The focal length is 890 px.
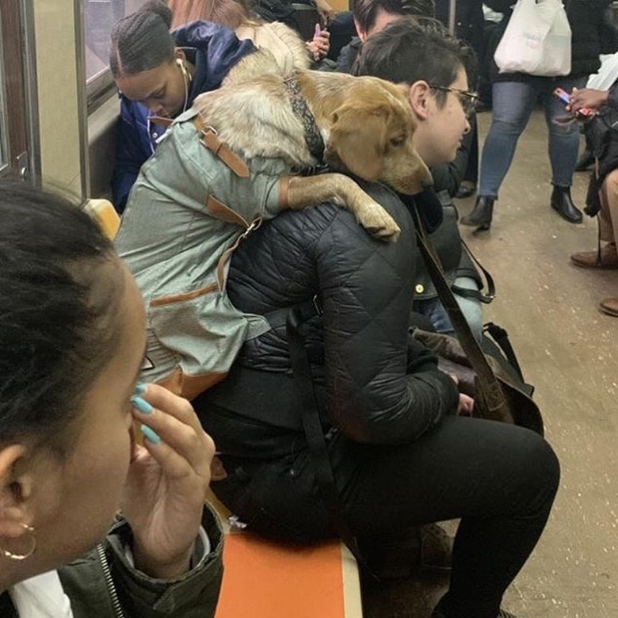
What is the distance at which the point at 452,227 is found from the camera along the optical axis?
238 centimetres

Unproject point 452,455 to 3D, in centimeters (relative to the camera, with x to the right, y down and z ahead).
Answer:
(27, 27, 166)

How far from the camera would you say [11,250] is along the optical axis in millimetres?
617

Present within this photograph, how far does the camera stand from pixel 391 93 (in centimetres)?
173

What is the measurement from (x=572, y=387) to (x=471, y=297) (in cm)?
90

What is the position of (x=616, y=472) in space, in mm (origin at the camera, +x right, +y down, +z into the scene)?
(905, 482, 2631)

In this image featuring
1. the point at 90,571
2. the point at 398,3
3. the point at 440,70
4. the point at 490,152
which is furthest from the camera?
the point at 490,152

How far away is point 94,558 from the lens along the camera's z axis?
979 millimetres

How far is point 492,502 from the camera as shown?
5.57 ft

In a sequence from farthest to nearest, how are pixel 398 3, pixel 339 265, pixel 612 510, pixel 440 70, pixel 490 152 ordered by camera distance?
pixel 490 152 → pixel 398 3 → pixel 612 510 → pixel 440 70 → pixel 339 265

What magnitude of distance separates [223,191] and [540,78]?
11.1ft

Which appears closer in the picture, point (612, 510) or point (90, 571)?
point (90, 571)

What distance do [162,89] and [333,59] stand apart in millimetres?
2255

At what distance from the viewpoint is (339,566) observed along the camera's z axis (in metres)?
1.65

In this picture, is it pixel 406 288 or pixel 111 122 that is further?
pixel 111 122

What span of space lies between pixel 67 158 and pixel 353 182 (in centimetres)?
139

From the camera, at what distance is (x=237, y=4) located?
3.32m

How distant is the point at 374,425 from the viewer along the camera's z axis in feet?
5.11

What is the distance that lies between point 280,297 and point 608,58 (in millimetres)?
3620

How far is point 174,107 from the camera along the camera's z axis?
283 cm

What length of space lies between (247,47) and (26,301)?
2350 mm

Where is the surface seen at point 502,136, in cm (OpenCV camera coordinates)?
(100, -89, 462)

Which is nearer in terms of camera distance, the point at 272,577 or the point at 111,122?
the point at 272,577
